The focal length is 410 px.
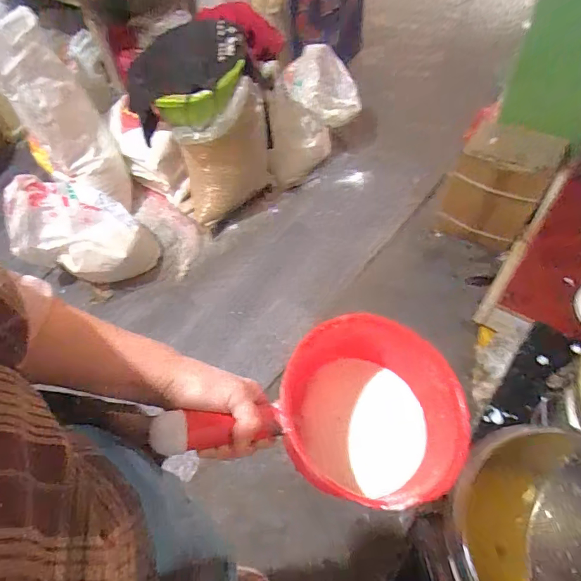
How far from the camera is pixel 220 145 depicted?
144.4 centimetres

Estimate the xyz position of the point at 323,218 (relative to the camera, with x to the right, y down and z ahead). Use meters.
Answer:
(0.133, -0.294, 1.681)

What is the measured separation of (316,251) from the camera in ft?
5.249

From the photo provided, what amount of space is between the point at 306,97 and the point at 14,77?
0.949 metres

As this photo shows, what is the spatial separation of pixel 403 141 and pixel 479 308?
842mm

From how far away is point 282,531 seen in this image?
41.34 inches

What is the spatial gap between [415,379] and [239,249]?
1237mm

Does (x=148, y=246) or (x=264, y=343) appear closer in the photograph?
(x=264, y=343)

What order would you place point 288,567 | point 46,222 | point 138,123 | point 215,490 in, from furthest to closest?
point 138,123, point 46,222, point 215,490, point 288,567

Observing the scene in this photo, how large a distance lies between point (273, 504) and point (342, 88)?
147.0 cm

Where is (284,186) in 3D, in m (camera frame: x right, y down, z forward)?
(-0.028, -0.440, 1.745)

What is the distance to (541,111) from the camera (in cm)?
132.6

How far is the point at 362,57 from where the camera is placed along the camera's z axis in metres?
2.205

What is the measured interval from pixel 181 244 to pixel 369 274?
0.749 metres

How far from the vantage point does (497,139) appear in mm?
1366

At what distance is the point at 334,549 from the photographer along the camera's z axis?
101.0cm

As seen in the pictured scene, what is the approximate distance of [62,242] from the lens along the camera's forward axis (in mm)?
1325

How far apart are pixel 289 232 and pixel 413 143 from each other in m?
0.645

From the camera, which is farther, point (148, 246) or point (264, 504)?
point (148, 246)

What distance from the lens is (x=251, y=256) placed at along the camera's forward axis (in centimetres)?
159.3

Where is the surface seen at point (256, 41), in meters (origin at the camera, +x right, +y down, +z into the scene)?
(-0.128, -0.943, 1.560)

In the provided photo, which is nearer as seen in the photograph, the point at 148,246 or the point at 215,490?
the point at 215,490

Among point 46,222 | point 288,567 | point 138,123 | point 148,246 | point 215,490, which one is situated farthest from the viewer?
point 148,246
